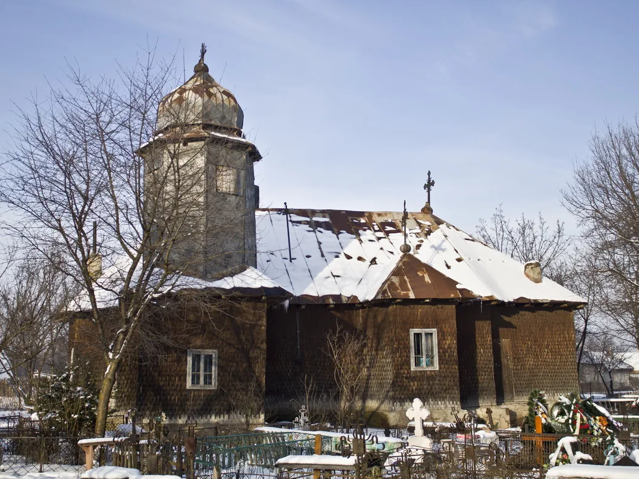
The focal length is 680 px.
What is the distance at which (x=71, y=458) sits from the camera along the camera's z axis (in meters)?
13.7

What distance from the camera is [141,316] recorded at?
50.6ft

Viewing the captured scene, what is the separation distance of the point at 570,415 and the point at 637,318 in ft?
41.8

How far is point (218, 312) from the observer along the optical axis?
63.2ft

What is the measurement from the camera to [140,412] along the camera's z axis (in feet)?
59.4

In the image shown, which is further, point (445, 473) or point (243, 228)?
point (243, 228)

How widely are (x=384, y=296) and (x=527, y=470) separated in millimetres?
9651

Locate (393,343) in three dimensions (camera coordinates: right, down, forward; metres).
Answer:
(2.22, 3.13, 20.69)

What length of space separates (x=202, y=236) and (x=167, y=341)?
2868mm

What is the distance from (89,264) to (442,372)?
10775mm

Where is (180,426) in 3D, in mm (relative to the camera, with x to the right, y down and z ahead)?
(-3713, 5006, 18212)

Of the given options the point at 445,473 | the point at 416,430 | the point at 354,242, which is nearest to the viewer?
the point at 445,473

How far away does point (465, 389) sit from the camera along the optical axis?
21.0 meters

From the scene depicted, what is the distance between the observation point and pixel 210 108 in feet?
67.9

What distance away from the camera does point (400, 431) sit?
59.0 ft

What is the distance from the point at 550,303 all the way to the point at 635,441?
894 cm

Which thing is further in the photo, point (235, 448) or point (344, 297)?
point (344, 297)

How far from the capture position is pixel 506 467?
11.0 m

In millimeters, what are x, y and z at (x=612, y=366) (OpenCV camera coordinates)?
(27933, 12082, 65746)

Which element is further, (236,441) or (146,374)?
(146,374)

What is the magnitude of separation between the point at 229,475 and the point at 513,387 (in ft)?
42.7

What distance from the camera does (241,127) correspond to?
2167 cm

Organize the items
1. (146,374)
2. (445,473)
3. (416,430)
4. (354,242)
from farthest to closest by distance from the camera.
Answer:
(354,242)
(146,374)
(416,430)
(445,473)
